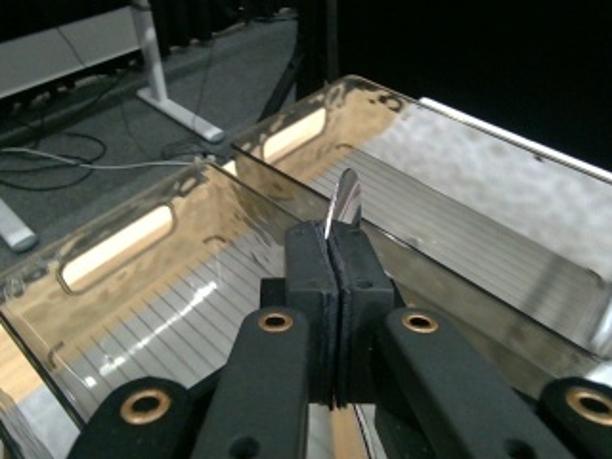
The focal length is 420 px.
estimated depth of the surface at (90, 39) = 4.6 ft.
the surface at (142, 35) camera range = 4.9 ft.
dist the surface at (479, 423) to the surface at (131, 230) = 0.8 ft.
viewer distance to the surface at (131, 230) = 0.9 ft.
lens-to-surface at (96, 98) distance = 5.6 ft.
